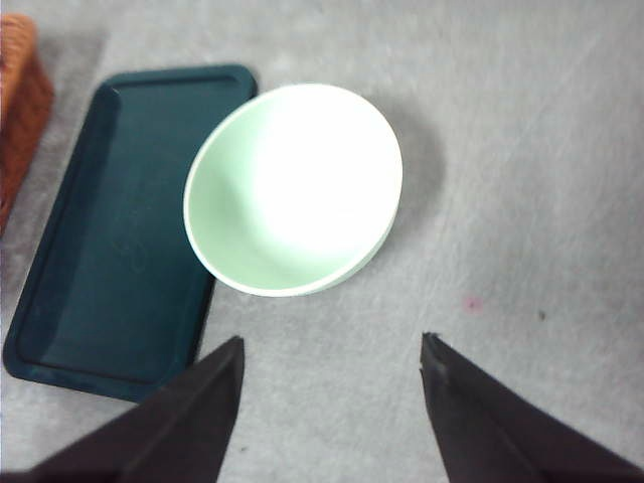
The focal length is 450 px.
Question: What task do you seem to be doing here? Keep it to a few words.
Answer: Possibly reaching for the bowl

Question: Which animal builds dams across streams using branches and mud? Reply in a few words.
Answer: The beaver

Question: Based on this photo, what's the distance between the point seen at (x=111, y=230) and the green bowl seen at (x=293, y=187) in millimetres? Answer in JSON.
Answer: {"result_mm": 151}

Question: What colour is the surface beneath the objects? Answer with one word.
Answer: Grey

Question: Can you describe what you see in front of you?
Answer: I see a pale green bowl that looks empty, partly overlapping a dark, shallow rectangular tray on a grey, speckled surface. Part of an orange-brown woven item shows at the left edge. My two dark gripper fingers reach in from the bottom of the view.

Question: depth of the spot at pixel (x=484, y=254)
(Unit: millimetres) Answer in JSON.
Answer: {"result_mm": 276}

